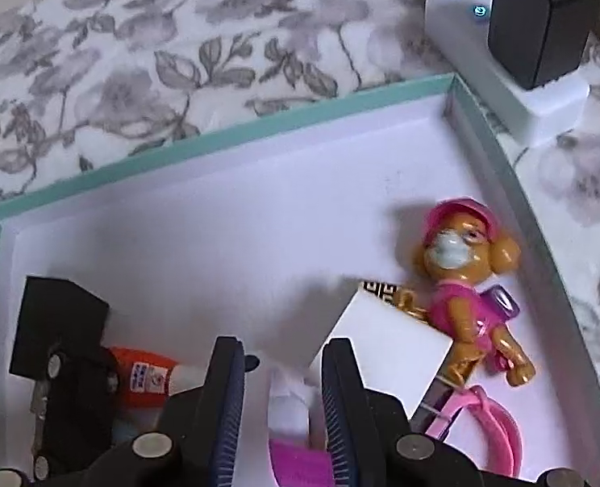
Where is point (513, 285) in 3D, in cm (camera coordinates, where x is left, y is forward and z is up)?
(-10.0, 21.8, -2.0)

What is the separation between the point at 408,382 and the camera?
0.550 ft

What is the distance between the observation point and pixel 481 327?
18.8 cm

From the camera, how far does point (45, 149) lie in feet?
1.02

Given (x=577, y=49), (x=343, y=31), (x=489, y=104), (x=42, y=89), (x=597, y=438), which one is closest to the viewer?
(x=597, y=438)

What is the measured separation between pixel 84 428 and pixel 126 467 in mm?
130

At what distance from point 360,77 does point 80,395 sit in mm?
236

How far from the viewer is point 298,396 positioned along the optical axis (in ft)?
0.69

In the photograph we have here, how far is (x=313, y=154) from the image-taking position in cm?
27.0

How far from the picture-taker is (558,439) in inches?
7.22

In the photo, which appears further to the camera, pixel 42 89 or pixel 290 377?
pixel 42 89

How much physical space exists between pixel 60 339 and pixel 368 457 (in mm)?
175

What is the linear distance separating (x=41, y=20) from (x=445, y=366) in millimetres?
468

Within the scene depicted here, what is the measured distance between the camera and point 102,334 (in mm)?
242

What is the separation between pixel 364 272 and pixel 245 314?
6.0 centimetres

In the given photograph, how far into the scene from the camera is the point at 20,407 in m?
0.23

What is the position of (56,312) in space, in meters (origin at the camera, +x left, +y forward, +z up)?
(0.111, 0.208, -0.033)

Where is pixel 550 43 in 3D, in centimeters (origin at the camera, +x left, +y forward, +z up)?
(-12.0, 20.1, 9.3)

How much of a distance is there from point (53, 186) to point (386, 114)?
0.636 ft

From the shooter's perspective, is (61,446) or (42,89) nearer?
(61,446)

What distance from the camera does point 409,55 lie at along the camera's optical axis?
0.968ft

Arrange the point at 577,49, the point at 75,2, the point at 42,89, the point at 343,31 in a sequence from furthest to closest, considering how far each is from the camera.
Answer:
the point at 75,2 → the point at 42,89 → the point at 343,31 → the point at 577,49

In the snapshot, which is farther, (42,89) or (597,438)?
(42,89)
